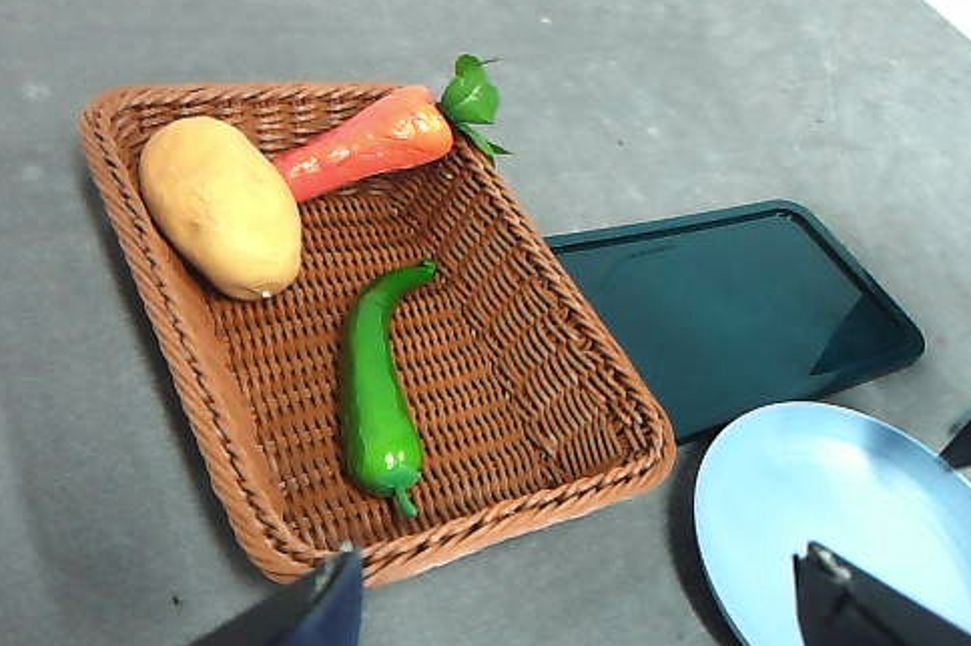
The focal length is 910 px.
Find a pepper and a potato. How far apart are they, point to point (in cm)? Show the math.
Pepper: at (382, 442), depth ~ 38.9 cm
Potato: at (217, 199), depth ~ 41.0 cm
Offset across the image ~ 13.3 cm
Depth offset = 41.0 - 38.9 = 2.1 cm
Total distance = sqrt(offset across the image**2 + depth offset**2) = sqrt(13.3**2 + 2.1**2) = 13.5 cm
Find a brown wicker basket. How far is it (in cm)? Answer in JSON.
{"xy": [542, 426], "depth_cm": 45.7}
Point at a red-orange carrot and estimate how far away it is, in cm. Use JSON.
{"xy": [400, 131], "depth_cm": 48.7}
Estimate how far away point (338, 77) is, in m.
0.624
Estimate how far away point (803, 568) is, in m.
0.128
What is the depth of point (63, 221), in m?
0.466
